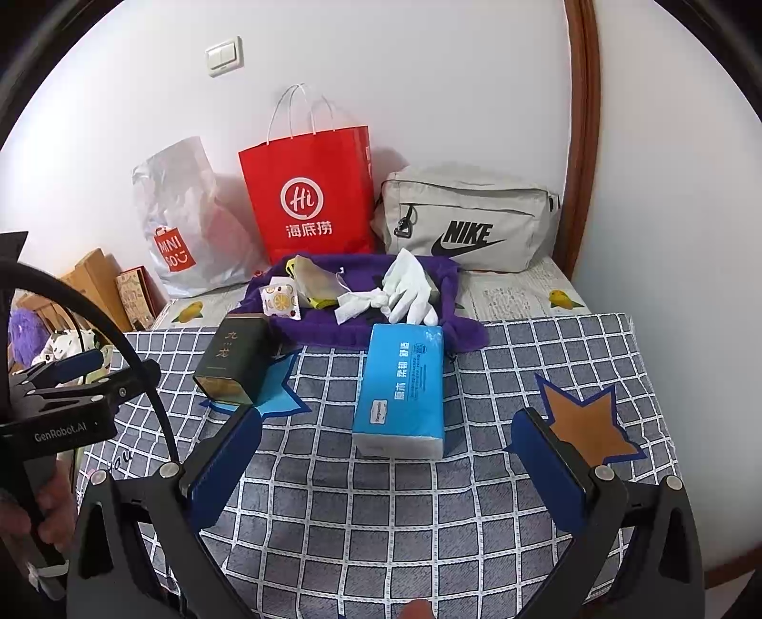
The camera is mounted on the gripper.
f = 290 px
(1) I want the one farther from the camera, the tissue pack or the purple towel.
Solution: The purple towel is farther.
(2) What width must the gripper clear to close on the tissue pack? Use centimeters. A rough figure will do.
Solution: That'd be about 9cm.
